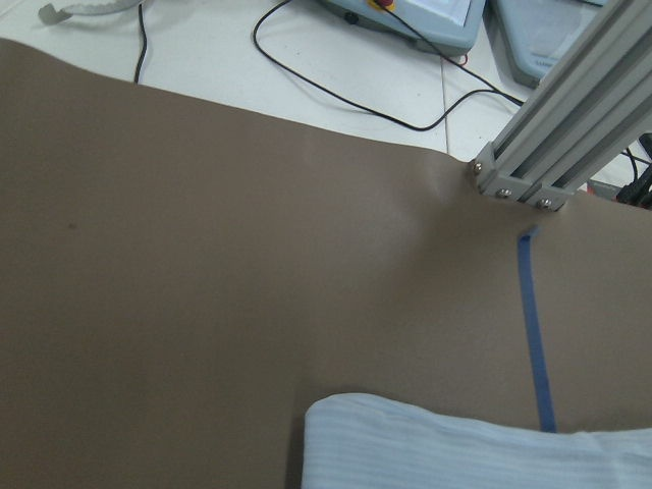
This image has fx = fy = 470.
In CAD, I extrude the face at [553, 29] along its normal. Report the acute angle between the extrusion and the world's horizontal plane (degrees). Roughly 89°.
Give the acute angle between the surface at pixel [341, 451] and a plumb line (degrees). Roughly 73°.
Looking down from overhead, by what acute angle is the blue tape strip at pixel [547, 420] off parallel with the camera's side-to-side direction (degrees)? Roughly 82°.
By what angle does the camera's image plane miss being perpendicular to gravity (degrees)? Roughly 33°.
